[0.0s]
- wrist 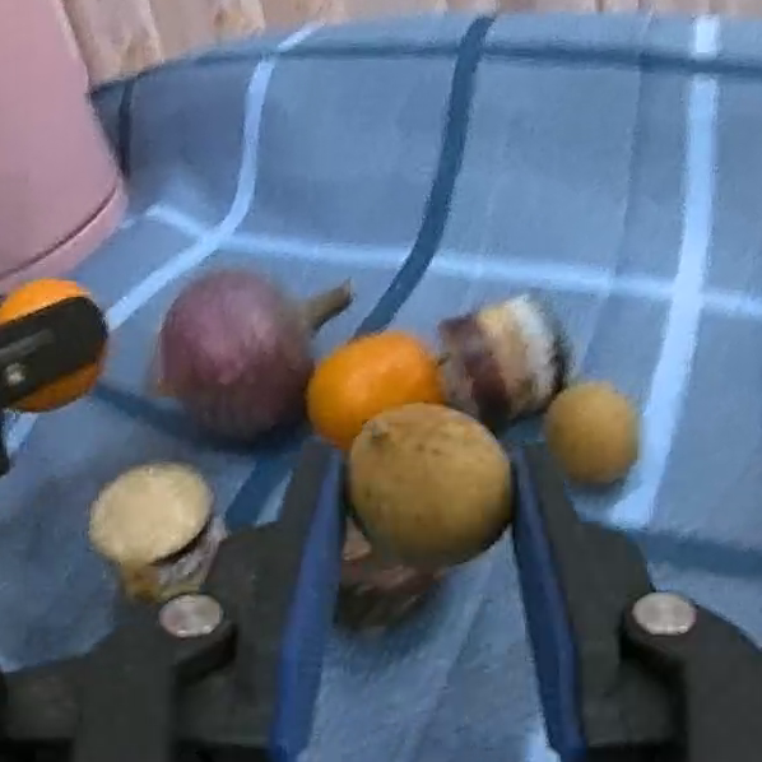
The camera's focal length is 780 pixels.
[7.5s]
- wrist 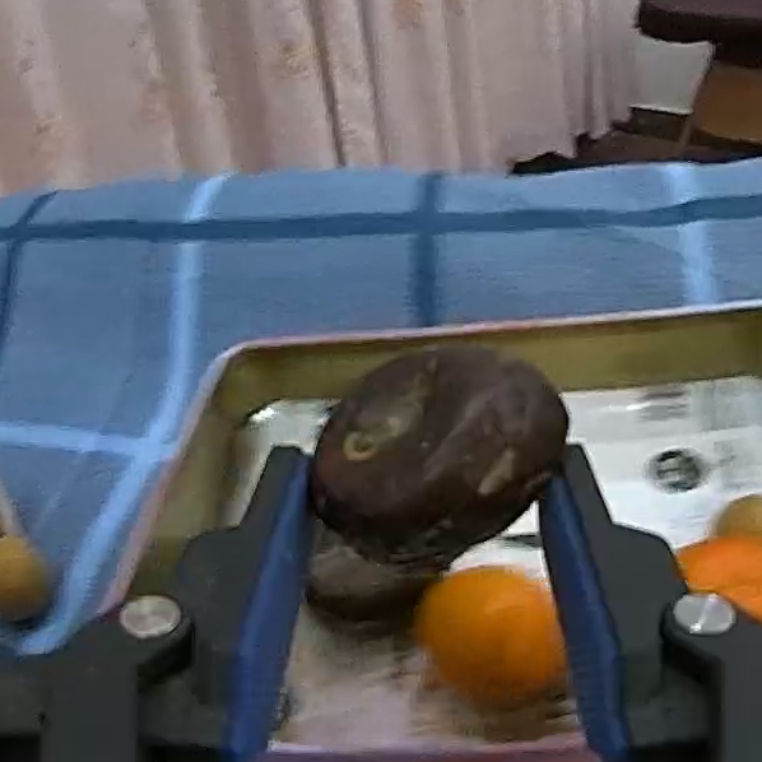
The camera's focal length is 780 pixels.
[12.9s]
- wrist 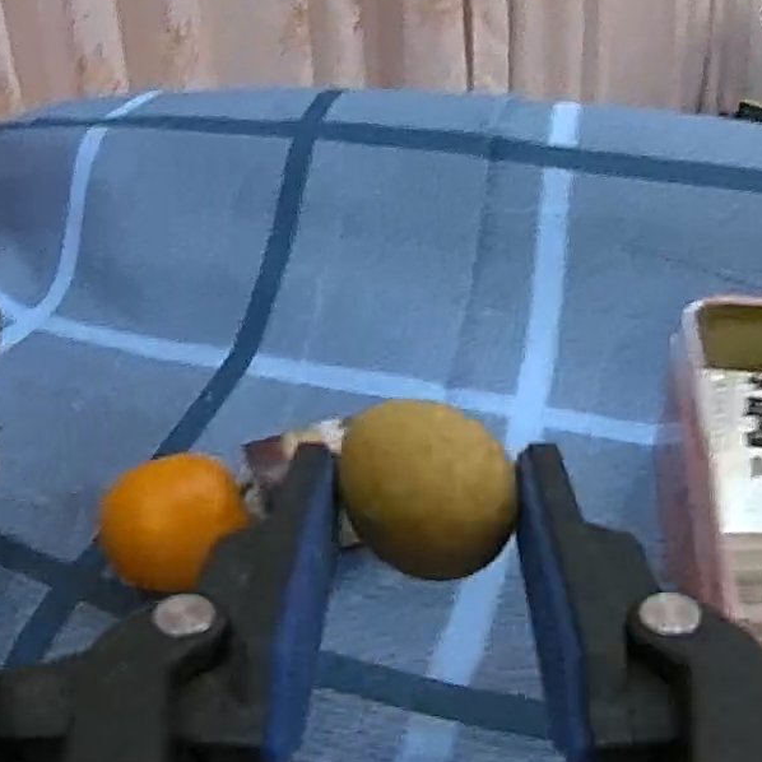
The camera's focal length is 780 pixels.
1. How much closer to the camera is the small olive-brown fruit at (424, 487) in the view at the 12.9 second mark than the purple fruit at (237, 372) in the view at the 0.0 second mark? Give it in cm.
11
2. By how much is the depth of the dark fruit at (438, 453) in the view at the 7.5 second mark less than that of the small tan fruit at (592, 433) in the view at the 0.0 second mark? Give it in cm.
9
